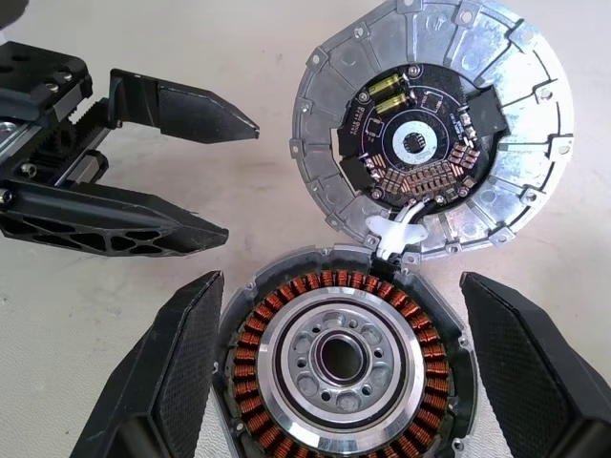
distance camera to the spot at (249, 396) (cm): 12.3
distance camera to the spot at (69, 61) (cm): 15.2
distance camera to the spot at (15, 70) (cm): 13.8
